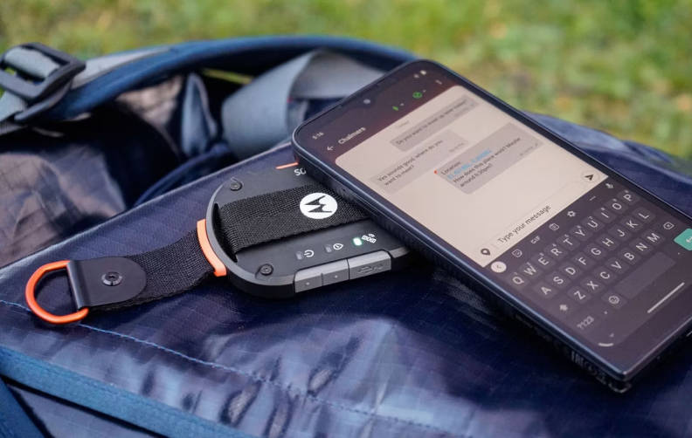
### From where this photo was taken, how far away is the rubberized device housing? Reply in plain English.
The distance between the lens and the rubberized device housing is 447 mm.

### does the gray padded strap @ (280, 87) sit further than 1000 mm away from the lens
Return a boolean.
False

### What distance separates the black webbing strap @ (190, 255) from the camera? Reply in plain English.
In this image, the depth of the black webbing strap @ (190, 255) is roughly 448 mm.

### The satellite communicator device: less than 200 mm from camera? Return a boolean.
False

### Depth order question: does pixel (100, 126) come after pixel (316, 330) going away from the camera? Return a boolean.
True

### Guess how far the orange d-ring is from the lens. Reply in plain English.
In camera coordinates, the orange d-ring has a depth of 431 mm.

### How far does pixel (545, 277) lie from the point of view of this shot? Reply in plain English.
In camera coordinates, pixel (545, 277) has a depth of 429 mm.

